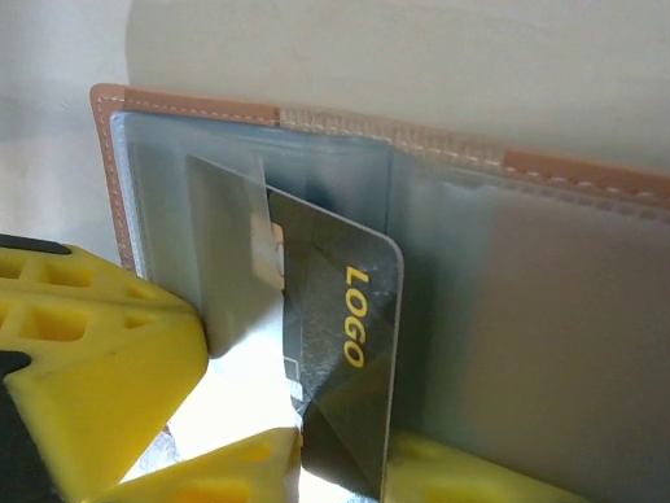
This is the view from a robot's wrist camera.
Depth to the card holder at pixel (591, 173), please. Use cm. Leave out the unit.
6.1
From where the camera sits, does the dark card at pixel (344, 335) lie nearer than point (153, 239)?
yep
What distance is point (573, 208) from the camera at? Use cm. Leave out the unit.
6.2
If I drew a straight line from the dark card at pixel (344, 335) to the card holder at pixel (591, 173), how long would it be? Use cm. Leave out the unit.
4.2
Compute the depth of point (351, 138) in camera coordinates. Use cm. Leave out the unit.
8.1
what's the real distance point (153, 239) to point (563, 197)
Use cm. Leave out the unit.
9.0
